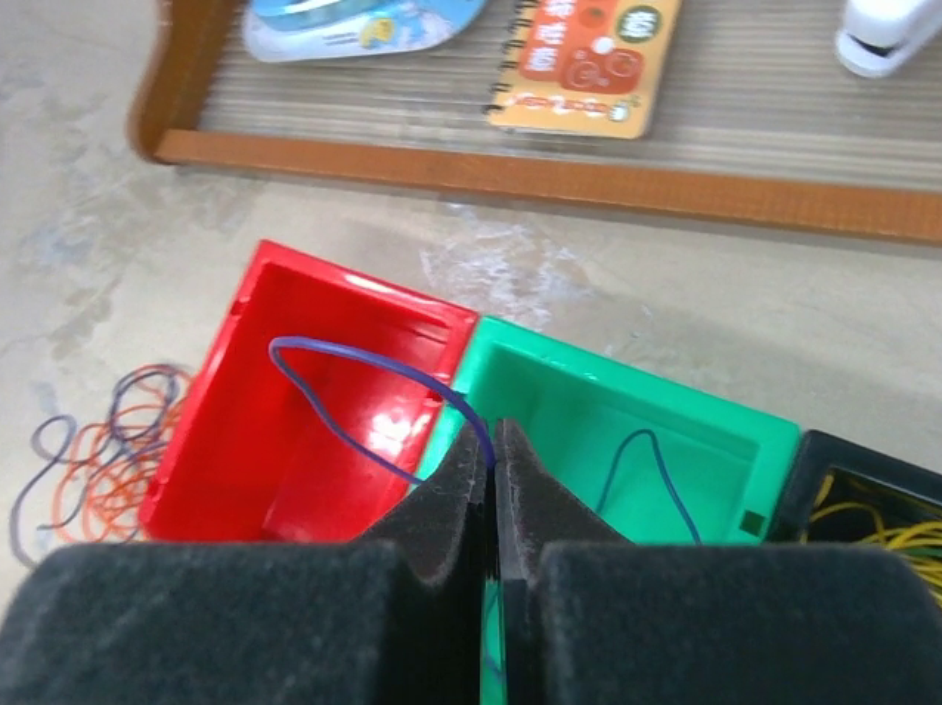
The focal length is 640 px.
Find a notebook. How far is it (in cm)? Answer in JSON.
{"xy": [588, 44], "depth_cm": 31.8}
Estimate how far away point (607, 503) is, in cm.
29.4
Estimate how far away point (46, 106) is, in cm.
50.7
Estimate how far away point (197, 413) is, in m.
0.288
